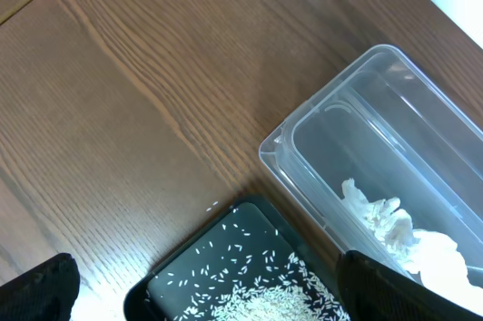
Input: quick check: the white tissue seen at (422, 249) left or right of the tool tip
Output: Right.
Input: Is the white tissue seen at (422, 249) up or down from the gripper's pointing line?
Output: Down.
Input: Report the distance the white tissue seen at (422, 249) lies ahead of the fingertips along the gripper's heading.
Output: 158 mm.
